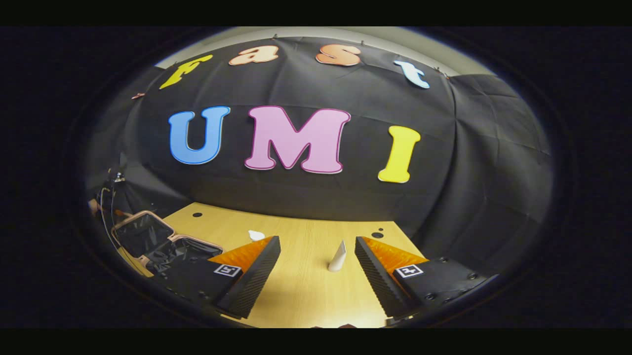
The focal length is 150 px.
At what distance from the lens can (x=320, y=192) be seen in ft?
2.030

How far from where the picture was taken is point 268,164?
1.813ft

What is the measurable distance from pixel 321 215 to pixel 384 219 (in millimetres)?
339

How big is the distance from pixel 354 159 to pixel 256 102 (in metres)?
0.461

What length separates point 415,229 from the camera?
29.82 inches

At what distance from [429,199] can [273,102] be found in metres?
0.935

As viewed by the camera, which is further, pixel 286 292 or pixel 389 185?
pixel 389 185

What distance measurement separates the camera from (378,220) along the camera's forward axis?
707mm

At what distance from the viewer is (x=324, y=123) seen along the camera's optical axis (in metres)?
0.488

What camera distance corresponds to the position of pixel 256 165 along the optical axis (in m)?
0.550

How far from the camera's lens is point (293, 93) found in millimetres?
429

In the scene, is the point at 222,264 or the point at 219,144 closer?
the point at 222,264

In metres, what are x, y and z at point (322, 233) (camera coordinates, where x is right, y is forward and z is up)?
(0.026, 0.601, -0.209)

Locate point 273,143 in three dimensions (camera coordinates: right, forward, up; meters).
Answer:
(-0.157, 0.513, 0.194)

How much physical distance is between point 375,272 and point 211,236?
0.619 m

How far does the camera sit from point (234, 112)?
1.438ft

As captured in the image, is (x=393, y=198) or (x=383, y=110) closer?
(x=383, y=110)
